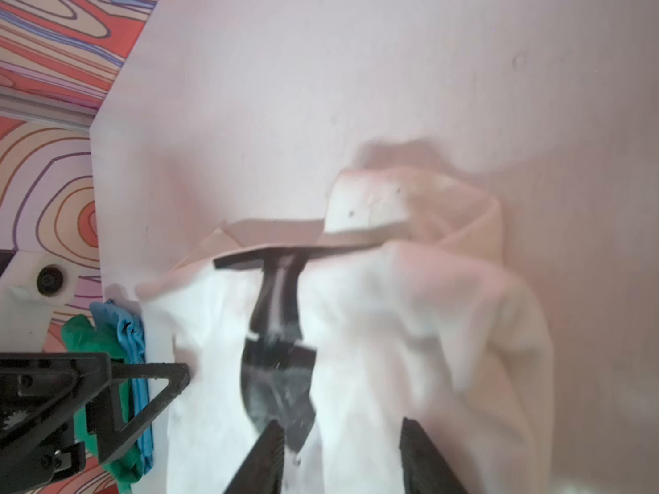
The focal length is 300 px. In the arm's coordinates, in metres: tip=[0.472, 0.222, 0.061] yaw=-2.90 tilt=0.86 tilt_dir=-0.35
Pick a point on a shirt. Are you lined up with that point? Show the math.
Shirt: pixel (390, 347)
Where the gripper would land, going straight down: (373, 413)
Offset right in the image ~ 0.006 m
Offset up in the image ~ 0.023 m
Image right, in the arm's axes = (cos(yaw), sin(yaw)) = (cos(-2.90), sin(-2.90)) = (-0.971, -0.239)
Image up, in the arm's axes = (-sin(yaw), cos(yaw)) = (0.239, -0.971)
Move = offset right * image right + offset up * image up = 0.006 * (-0.971, -0.239) + 0.023 * (0.239, -0.971) = (0.000, -0.024) m
Goal = tip + move = (0.472, 0.222) + (0.000, -0.024) = (0.472, 0.198) m
Length of the move = sqrt(0.000**2 + (-0.024)**2) = 0.024 m
Lined up (within 0.02 m)? 0.024 >= 0.02, so no
